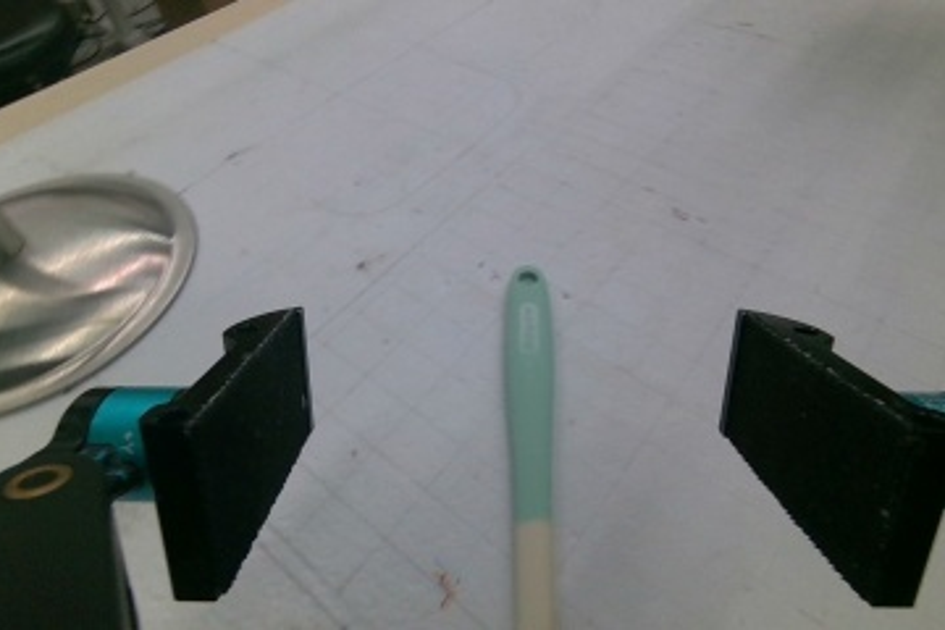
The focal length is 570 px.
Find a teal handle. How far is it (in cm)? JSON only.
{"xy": [528, 339], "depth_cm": 22.1}
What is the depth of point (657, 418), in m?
0.200
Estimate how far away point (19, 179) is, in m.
0.307
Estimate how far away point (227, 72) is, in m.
0.372
